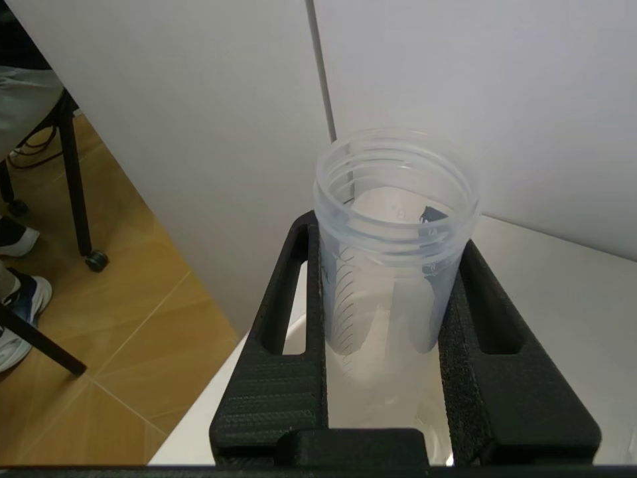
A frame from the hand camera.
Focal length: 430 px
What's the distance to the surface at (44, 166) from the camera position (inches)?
Roughly 74.5 in
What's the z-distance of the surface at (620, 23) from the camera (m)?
Roughly 0.176 m
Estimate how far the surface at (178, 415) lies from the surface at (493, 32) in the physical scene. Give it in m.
Roughly 1.102 m
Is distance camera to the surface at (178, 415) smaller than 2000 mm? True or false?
True
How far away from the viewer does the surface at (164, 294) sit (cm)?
Roughly 132.6 cm
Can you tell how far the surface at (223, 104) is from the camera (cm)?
Roughly 39.2 cm
